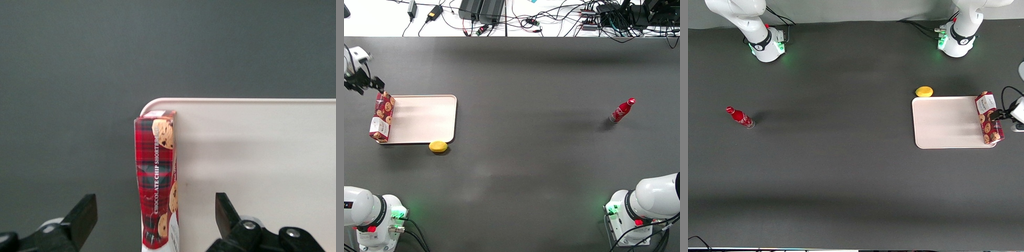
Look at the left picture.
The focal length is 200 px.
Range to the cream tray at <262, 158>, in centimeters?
27.8 cm
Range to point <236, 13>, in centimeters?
25.5 cm
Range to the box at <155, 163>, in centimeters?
17.9 cm
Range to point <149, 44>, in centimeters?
25.9 cm
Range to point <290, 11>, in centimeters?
25.5 cm
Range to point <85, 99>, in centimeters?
26.9 cm
